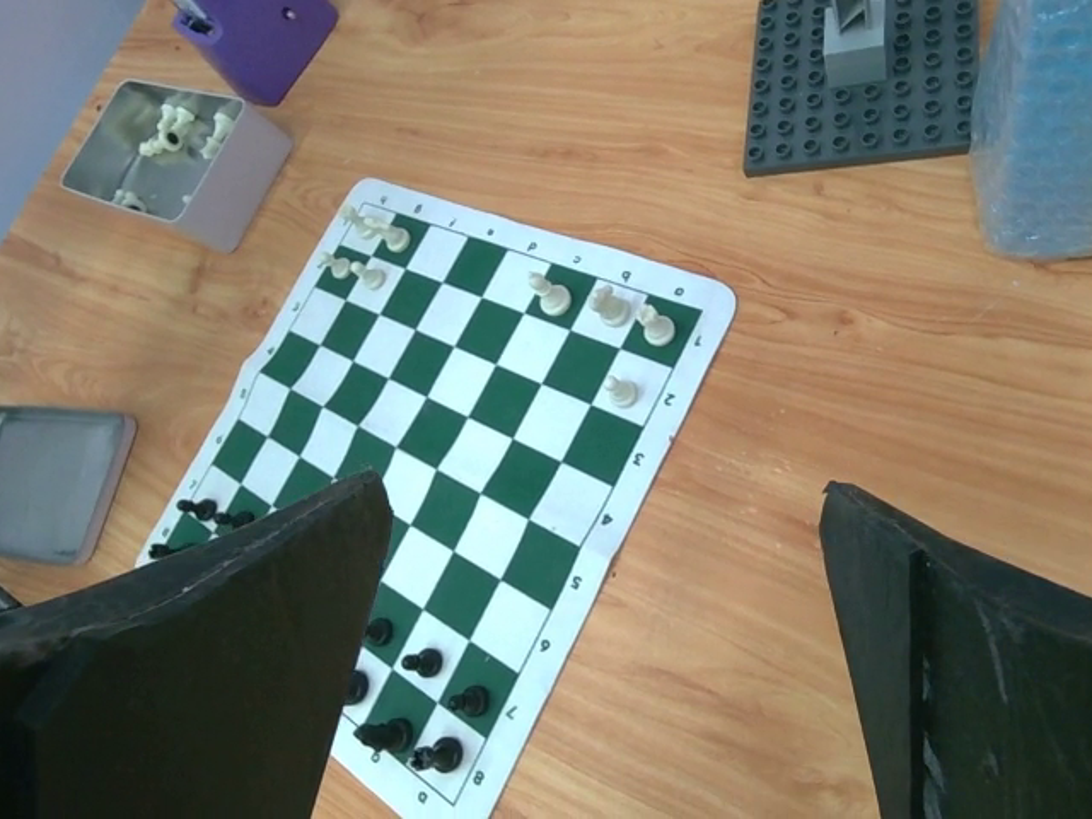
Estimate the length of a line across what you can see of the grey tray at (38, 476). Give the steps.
Real size ≈ 12.1 cm
Edge pixels: (7, 555), (59, 408)
Size in pixels = √((59 - 7)² + (555 - 408)²) = 156 px
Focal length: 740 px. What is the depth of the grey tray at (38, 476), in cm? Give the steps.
Depth = focal length × real size / size in pixels = 740 × 12.1 / 156 = 57.4 cm
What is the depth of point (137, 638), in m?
0.074
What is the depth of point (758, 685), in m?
0.343
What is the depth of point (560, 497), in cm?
41.2
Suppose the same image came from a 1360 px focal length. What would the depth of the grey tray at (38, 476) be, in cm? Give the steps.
Depth = focal length × real size / size in pixels = 1360 × 12.1 / 156 = 105.5 cm
